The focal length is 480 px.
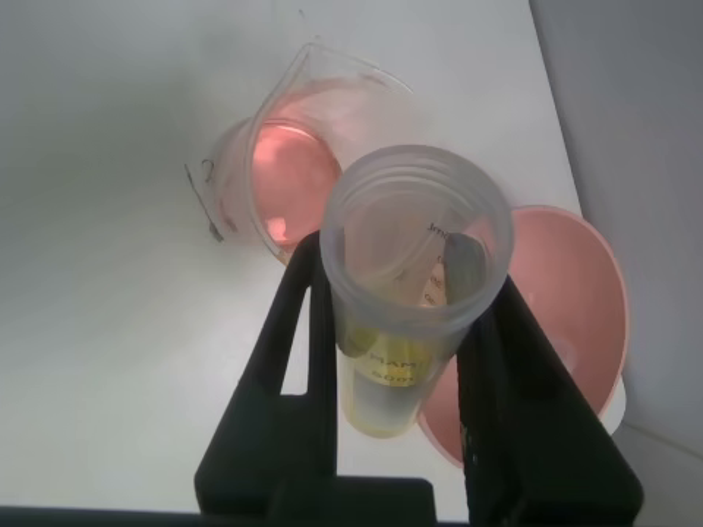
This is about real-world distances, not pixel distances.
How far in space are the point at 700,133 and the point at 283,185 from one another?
23.4 cm

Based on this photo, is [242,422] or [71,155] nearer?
[242,422]

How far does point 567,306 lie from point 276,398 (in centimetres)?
27.4

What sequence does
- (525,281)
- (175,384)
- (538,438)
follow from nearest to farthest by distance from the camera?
(538,438), (175,384), (525,281)

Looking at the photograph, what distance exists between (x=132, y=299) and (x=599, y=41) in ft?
1.015

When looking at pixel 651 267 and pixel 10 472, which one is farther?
pixel 651 267

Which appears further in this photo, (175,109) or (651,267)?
(651,267)

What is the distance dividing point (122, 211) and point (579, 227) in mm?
242

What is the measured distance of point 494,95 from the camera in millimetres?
317

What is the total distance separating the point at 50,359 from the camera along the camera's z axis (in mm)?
229

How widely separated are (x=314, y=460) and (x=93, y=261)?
206 millimetres

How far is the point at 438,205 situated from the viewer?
0.108 meters

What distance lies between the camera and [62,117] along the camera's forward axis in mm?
221

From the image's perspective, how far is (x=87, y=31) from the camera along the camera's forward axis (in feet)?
0.727

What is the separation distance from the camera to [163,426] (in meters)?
0.254

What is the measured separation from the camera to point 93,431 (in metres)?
0.240

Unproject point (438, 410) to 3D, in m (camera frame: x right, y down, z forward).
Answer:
(0.053, 0.089, 0.286)

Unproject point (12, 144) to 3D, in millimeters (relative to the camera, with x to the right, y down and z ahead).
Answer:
(-154, -54, 215)

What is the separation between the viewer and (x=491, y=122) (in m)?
0.318

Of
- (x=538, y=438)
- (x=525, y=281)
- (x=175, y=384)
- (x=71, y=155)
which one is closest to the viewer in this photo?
(x=538, y=438)

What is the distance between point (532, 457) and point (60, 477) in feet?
0.834

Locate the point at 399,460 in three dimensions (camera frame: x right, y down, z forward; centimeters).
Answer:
(3.2, 13.2, 31.7)

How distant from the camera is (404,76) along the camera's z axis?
11.40 inches
